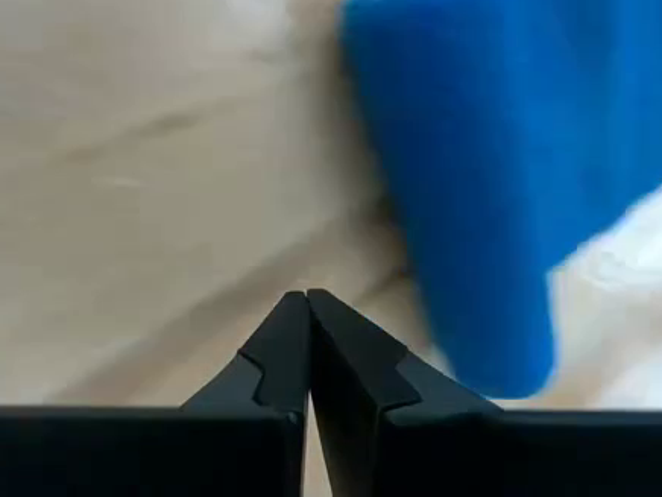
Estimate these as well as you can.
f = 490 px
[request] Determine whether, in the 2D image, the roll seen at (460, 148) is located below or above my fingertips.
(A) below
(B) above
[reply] (B) above
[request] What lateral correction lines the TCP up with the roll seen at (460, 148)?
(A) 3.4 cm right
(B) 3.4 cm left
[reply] (A) 3.4 cm right
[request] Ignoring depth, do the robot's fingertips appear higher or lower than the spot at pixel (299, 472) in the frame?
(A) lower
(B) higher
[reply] (B) higher
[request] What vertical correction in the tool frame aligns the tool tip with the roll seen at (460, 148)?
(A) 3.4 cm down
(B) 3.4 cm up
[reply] (B) 3.4 cm up
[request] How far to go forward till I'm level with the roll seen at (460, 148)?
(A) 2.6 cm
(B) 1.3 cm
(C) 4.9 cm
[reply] (B) 1.3 cm
